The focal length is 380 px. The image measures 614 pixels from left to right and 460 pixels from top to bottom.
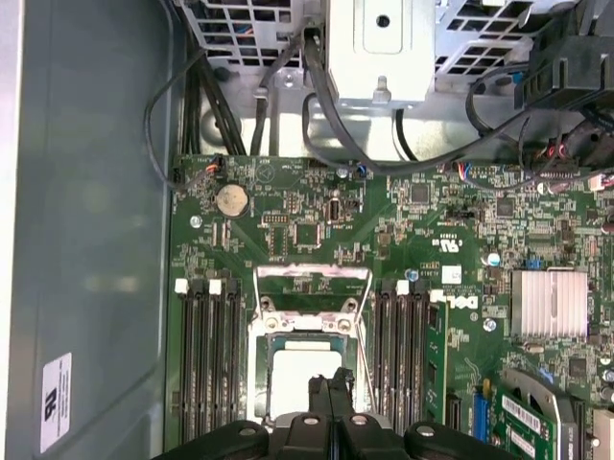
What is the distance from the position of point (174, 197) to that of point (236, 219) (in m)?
0.043

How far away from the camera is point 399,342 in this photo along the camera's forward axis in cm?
24.6

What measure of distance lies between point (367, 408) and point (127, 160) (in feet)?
0.677

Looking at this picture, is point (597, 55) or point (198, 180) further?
point (198, 180)

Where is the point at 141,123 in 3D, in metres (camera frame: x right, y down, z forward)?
(-0.088, -0.060, 0.202)

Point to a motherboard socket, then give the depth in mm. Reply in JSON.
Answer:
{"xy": [305, 322], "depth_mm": 241}

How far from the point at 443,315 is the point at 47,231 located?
0.197m

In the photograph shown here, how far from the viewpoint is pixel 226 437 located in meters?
0.095

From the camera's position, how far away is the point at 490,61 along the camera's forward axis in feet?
0.794

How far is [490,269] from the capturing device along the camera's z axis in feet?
0.819

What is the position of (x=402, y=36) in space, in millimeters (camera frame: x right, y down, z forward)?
(44, -90, 171)

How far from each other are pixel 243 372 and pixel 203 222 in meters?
0.100

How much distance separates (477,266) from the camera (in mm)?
252

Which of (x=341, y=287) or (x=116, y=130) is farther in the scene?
(x=341, y=287)

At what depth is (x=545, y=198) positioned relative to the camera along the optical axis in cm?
25.5

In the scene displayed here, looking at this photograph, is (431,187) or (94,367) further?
(431,187)

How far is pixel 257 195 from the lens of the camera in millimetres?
249

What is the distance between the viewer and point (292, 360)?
0.785 feet
